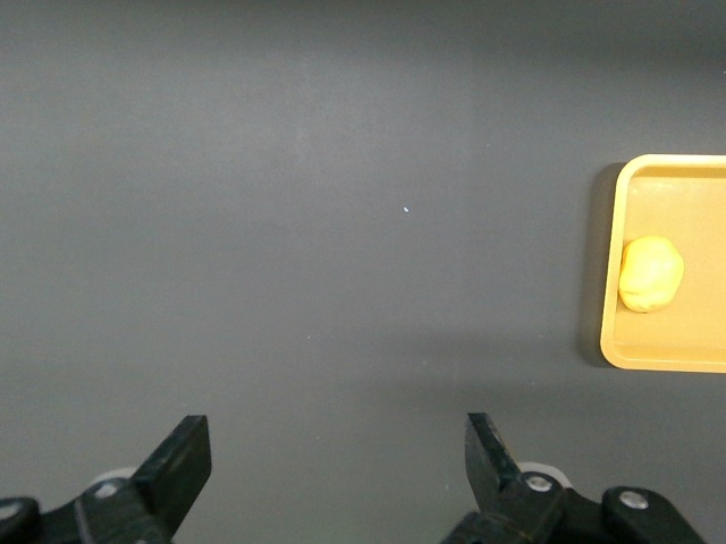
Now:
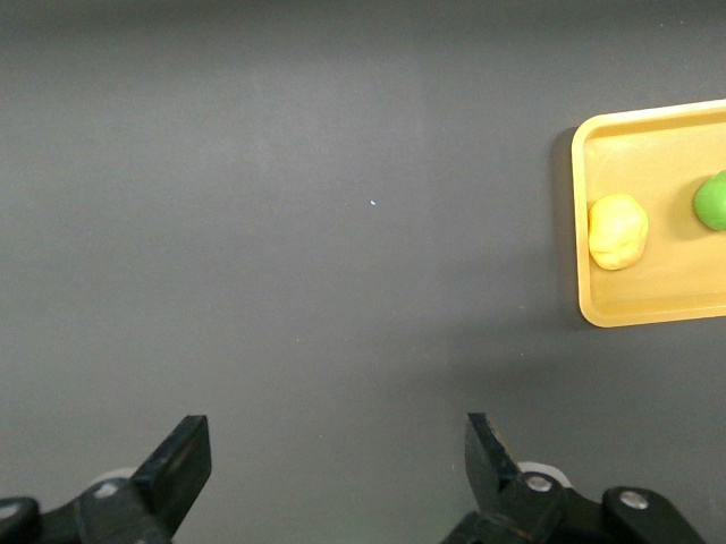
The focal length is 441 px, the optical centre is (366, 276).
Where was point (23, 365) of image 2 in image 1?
[25, 323]
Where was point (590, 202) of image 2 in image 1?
[626, 240]
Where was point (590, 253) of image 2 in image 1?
[619, 291]
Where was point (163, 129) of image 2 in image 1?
[204, 105]
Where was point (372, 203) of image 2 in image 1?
[405, 209]
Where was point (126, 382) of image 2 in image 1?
[127, 355]
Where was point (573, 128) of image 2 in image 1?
[620, 163]
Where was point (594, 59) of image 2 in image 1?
[652, 97]
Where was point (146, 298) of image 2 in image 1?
[161, 273]
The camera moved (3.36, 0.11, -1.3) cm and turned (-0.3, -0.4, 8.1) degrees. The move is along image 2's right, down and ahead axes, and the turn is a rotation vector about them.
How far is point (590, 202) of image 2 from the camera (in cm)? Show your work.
Match in image 1: (626, 240)
Lens distortion: small
Corrected for the turn = (626, 240) rotated by (0.3, 0.4, -8.1) degrees = (622, 201)
Shift in x = 622 − 590 = 32 px
Pixels from centre = 622 − 366 = 256 px
Depth = (focal length × move right − pixels from centre × move ahead) / shift = (441 × 3.36 − 256 × (-1.3)) / 32 = (1481.76 − (-332.8)) / 32 = 1814.56 / 32 = 56.7 cm
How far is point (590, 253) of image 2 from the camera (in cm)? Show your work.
Match in image 1: (619, 291)
Lens distortion: small
Corrected for the turn = (619, 291) rotated by (0.3, 0.4, -8.1) degrees = (623, 253)
Shift in x = 623 − 590 = 33 px
Pixels from centre = 623 − 366 = 257 px
Depth = (focal length × move right − pixels from centre × move ahead) / shift = (441 × 3.36 − 257 × (-1.3)) / 33 = (1481.76 − (-334.1)) / 33 = 1815.86 / 33 = 55.0 cm
